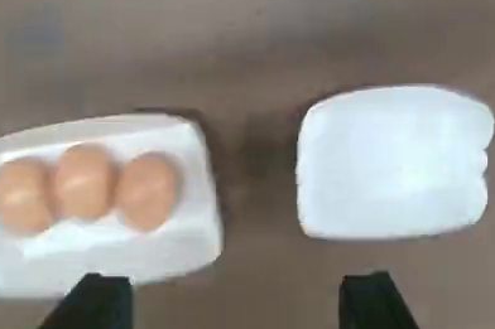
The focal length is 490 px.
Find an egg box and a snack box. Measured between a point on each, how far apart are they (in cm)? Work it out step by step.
Egg box: at (85, 198), depth ~ 33.8 cm
Snack box: at (394, 160), depth ~ 36.6 cm
Gap in the image plane ~ 22.3 cm
Depth gap = 36.6 - 33.8 = 2.8 cm
Straight-line distance = sqrt(gap in the image plane**2 + depth gap**2) = sqrt(22.3**2 + 2.8**2) = 22.5 cm
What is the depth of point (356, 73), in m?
0.38
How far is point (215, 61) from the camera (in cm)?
36.0
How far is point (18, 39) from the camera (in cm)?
34.1
